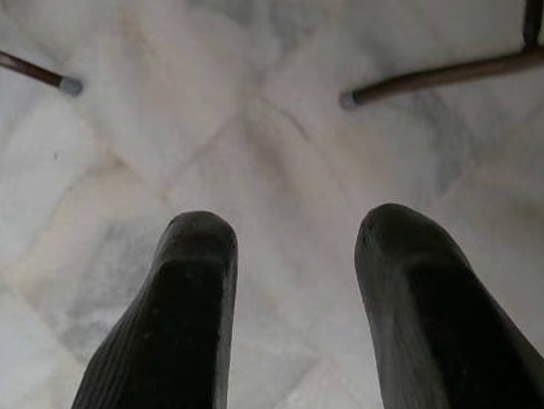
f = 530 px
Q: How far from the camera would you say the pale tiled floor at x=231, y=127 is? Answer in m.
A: roughly 0.743 meters
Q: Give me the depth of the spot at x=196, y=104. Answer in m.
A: roughly 0.764 meters
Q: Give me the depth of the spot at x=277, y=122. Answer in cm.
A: roughly 73.0 centimeters
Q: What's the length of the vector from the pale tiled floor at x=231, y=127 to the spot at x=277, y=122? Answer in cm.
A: roughly 6.5 centimeters
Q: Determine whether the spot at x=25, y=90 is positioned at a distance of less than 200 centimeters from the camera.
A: yes
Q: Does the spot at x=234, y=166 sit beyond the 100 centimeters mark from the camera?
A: no
